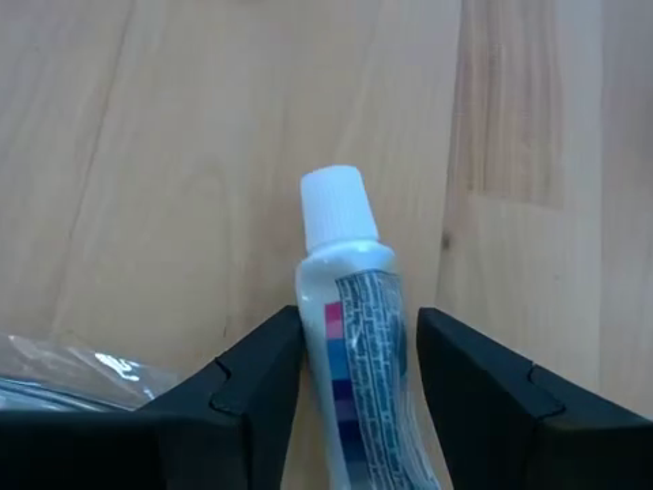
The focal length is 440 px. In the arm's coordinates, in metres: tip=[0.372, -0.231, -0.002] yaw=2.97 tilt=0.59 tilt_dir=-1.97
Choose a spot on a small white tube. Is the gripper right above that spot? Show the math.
Small white tube: pixel (347, 281)
Going straight down, the gripper lands at: (357, 326)
Offset right in the image: about -0.007 m
Offset up in the image: about 0.009 m
Image right, in the arm's axes = (cos(yaw), sin(yaw)) = (cos(2.97), sin(2.97)) = (-0.985, 0.171)
Image up, in the arm's axes = (-sin(yaw), cos(yaw)) = (-0.171, -0.985)
Move = offset right * image right + offset up * image up = -0.007 * (-0.985, 0.171) + 0.009 * (-0.171, -0.985) = (0.005, -0.010) m
Goal = tip + move = (0.372, -0.231) + (0.005, -0.010) = (0.377, -0.241) m
Distance to move = sqrt(0.005^2 + (-0.010)^2) = 0.011 m
Lined up (within 0.02 m)? 0.011 < 0.02, so yes
